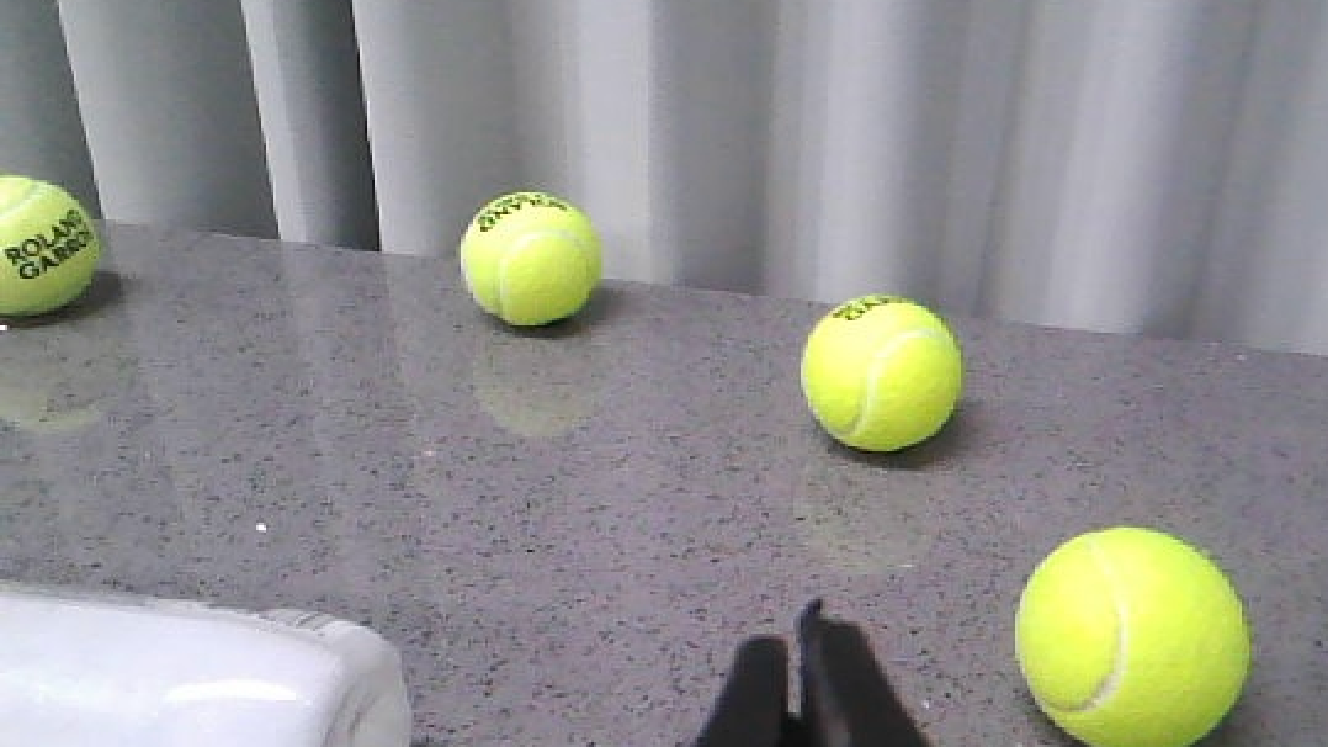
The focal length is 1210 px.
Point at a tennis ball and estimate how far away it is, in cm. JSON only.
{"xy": [1129, 632], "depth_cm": 34.5}
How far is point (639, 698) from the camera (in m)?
0.385
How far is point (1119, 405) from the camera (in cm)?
57.2
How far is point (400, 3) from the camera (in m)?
0.639
